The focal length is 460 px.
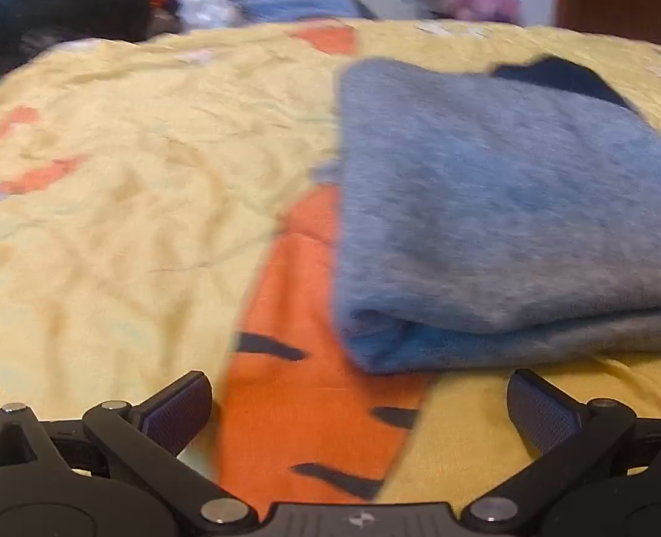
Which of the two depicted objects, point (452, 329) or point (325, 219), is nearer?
point (452, 329)

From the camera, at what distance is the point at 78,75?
1.579 ft

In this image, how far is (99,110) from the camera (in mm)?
388

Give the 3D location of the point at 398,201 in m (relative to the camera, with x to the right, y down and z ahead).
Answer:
(0.026, -0.025, 0.171)

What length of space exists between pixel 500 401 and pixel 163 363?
0.12 m

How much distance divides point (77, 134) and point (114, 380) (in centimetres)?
28.9

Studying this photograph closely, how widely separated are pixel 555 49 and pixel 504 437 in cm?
55.5

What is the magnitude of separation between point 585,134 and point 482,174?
0.264 feet

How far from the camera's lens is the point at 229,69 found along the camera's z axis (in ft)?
1.45

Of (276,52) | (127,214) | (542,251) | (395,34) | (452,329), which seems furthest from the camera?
(395,34)

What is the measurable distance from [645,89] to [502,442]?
470 millimetres

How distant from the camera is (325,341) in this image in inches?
6.62

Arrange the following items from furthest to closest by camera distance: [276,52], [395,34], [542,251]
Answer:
[395,34]
[276,52]
[542,251]

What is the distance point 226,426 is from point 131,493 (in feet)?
0.28

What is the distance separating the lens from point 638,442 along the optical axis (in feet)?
0.25

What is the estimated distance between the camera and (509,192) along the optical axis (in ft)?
0.61

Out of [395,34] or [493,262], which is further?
[395,34]

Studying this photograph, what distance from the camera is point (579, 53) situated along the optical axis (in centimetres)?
49.1

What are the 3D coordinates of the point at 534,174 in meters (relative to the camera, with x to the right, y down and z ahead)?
(0.090, -0.042, 0.187)

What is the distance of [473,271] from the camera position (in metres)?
0.16

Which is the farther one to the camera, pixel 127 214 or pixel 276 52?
pixel 276 52

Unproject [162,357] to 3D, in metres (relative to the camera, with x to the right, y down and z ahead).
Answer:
(-0.064, 0.034, 0.164)

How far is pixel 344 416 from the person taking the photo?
0.14 metres
